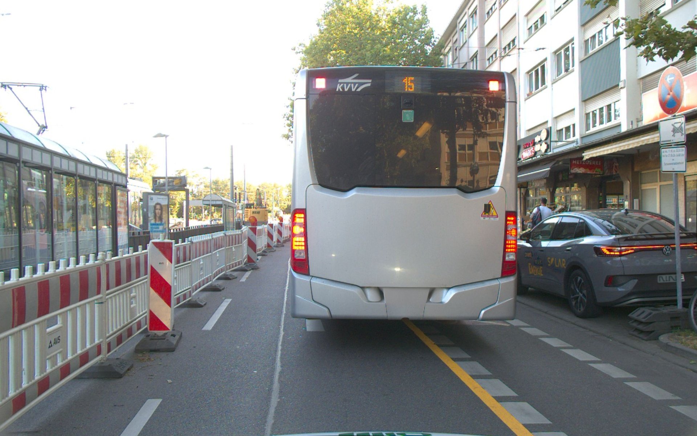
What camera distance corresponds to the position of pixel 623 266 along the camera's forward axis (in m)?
8.35

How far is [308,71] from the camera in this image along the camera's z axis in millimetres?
6330

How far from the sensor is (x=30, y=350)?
4.09 metres

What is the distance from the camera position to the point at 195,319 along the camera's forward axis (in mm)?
8563

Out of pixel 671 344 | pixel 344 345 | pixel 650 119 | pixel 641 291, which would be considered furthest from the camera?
pixel 650 119

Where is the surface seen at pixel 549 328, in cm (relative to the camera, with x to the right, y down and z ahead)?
(275, 153, 822)

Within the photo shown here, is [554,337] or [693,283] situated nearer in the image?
[554,337]

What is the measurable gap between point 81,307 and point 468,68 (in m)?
4.46

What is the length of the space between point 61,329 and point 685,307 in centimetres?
732

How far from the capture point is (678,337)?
699 centimetres

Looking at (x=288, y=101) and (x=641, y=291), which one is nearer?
(x=641, y=291)

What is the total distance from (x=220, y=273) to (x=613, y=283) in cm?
850

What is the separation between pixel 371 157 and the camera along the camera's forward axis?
6.29 metres

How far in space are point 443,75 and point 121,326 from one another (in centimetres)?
425

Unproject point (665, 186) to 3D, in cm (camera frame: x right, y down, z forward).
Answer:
(968, -82, 1822)

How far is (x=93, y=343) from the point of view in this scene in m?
5.29

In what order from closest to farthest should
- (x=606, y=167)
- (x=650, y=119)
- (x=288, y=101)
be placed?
(x=650, y=119), (x=606, y=167), (x=288, y=101)

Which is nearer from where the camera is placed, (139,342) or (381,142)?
(381,142)

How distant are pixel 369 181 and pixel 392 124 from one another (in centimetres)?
64

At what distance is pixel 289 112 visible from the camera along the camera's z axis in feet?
146

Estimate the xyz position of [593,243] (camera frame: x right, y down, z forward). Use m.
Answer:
(3.60, 0.42, 8.82)

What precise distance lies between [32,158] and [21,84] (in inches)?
372

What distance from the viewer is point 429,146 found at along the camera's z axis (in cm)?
628
